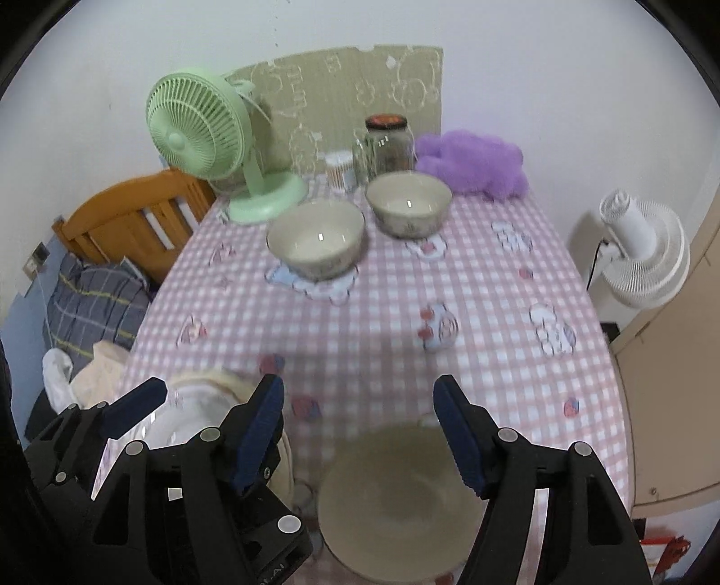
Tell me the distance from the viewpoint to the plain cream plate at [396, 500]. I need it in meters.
approximately 0.164 m
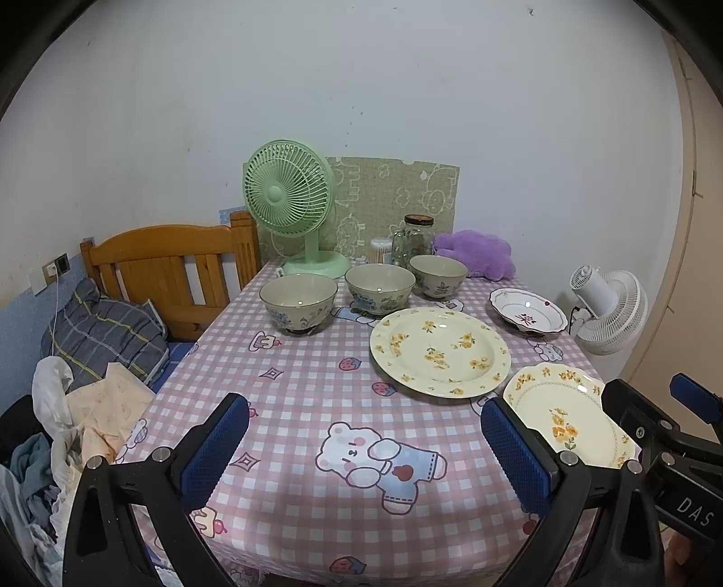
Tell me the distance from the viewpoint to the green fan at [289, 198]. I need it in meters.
approximately 0.493 m
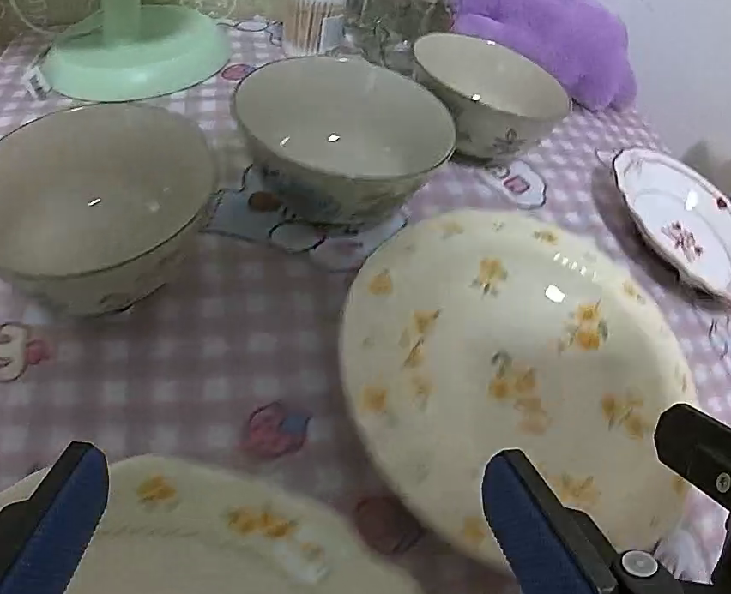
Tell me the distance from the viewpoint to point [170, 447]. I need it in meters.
approximately 0.214 m
